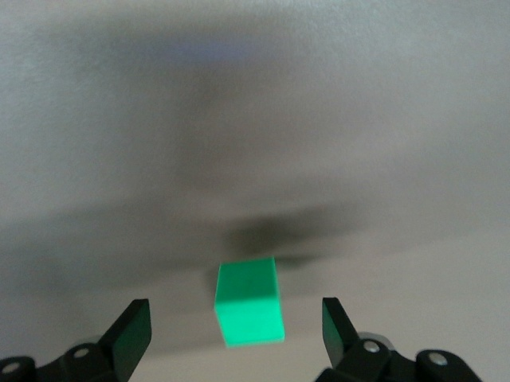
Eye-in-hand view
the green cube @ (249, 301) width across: 38 millimetres
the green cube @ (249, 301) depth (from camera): 173 millimetres
